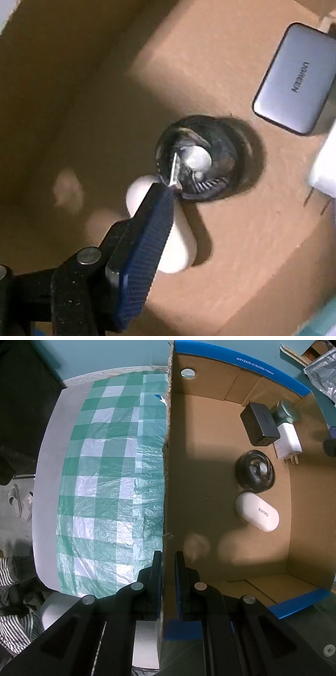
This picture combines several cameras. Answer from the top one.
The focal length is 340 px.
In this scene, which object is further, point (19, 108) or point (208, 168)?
point (19, 108)

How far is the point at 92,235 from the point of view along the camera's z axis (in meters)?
0.298

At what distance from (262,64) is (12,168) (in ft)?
0.766

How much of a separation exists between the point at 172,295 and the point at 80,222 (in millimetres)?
103

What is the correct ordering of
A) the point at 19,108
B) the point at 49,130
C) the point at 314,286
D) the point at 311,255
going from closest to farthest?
1. the point at 314,286
2. the point at 311,255
3. the point at 19,108
4. the point at 49,130

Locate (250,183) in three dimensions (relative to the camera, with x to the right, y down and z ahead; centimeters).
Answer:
(6.0, 1.2, 24.2)

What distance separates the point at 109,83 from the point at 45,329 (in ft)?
0.681

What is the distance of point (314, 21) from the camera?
21.4 centimetres

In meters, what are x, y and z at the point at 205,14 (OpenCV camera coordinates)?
(0.026, -0.121, 0.246)

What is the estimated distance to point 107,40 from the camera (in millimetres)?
266

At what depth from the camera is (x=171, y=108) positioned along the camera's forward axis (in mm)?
261

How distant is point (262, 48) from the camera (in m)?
0.231

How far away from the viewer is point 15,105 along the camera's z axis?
0.239 meters

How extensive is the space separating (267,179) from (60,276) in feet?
0.611

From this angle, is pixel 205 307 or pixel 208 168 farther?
pixel 205 307

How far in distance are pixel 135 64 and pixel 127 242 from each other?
0.681 feet

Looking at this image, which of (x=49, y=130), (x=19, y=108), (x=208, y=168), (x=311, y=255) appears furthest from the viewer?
(x=49, y=130)

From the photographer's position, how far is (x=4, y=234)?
0.900 ft

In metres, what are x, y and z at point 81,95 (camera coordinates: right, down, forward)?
(-0.079, -0.061, 0.291)

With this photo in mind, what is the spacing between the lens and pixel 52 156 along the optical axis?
1.015 ft

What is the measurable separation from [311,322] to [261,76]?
20.0 cm

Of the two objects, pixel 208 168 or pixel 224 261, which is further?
pixel 224 261

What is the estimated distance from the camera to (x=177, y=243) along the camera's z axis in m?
0.238
